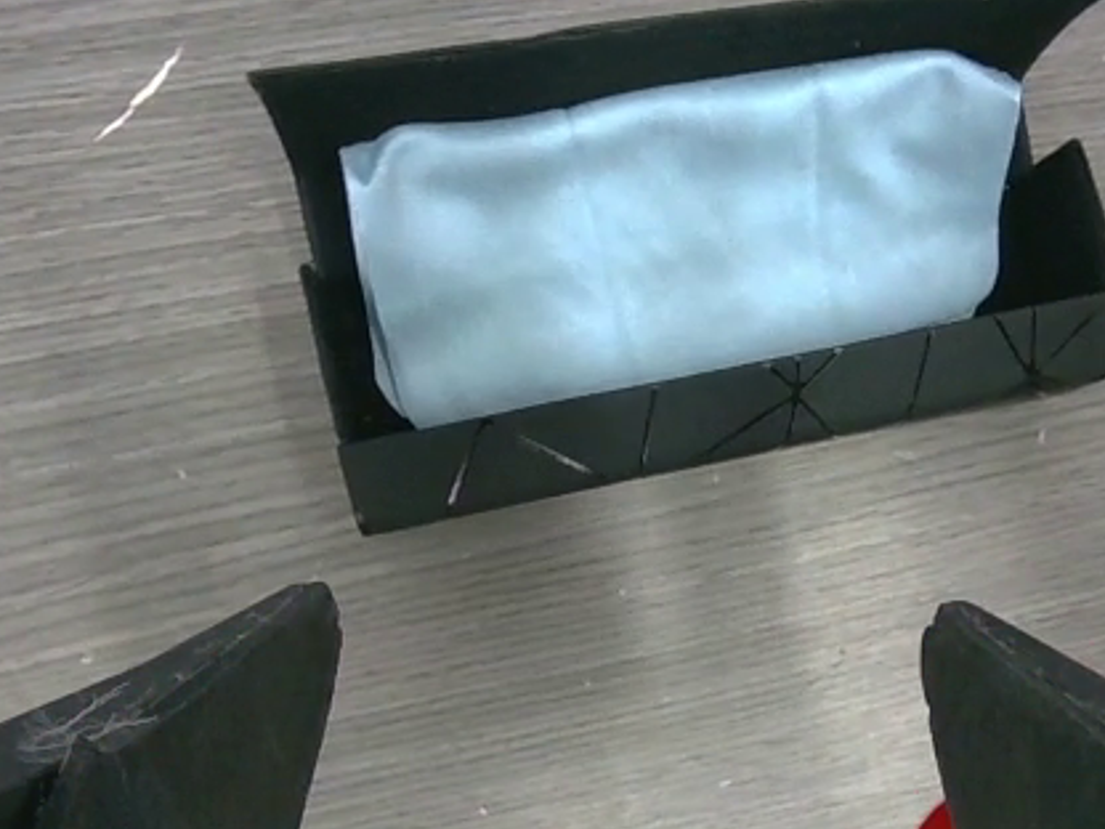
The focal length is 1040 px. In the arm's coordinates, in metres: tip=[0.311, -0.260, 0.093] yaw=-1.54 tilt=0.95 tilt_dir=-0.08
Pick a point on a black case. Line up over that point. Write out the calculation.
Black case: pixel (1034, 336)
Spot straight below the gripper: (572, 599)
Error right in the image ≈ 0.091 m
Error up in the image ≈ 0.055 m
Image right, in the arm's axes = (cos(yaw), sin(yaw)) = (cos(-1.54), sin(-1.54)) = (0.031, -1.000)
Image up, in the arm's axes = (-sin(yaw), cos(yaw)) = (1.000, 0.031)
Move = error right * image right + error up * image up = 0.091 * (0.031, -1.000) + 0.055 * (1.000, 0.031) = (0.058, -0.089) m
New position = tip + move = (0.311, -0.260) + (0.058, -0.089) = (0.369, -0.349) m
Distance to move = sqrt(0.058^2 + (-0.089)^2) = 0.106 m
Lined up already (within 0.02 m)? 0.106 >= 0.02, so no
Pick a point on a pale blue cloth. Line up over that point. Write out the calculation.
Pale blue cloth: pixel (662, 232)
Spot straight below the gripper: (572, 599)
Error right in the image ≈ 0.016 m
Error up in the image ≈ 0.078 m
Image right, in the arm's axes = (cos(yaw), sin(yaw)) = (cos(-1.54), sin(-1.54)) = (0.031, -1.000)
Image up, in the arm's axes = (-sin(yaw), cos(yaw)) = (1.000, 0.031)
Move = error right * image right + error up * image up = 0.016 * (0.031, -1.000) + 0.078 * (1.000, 0.031) = (0.078, -0.014) m
New position = tip + move = (0.311, -0.260) + (0.078, -0.014) = (0.389, -0.274) m
Distance to move = sqrt(0.078^2 + (-0.014)^2) = 0.079 m
Lined up already (within 0.02 m)? 0.079 >= 0.02, so no
